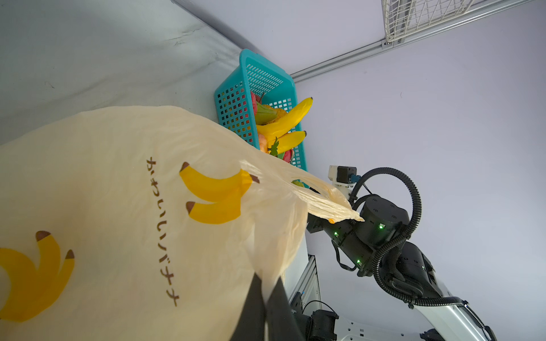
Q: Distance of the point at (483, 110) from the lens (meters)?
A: 0.558
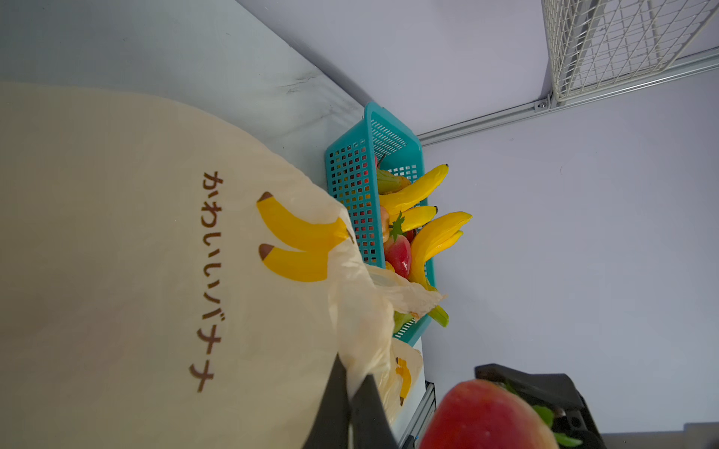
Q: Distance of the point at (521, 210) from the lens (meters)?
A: 0.687
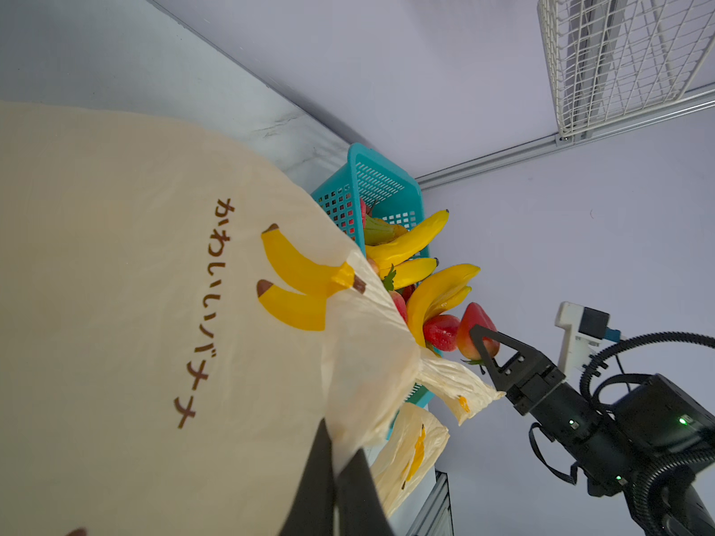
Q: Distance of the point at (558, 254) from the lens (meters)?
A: 0.703
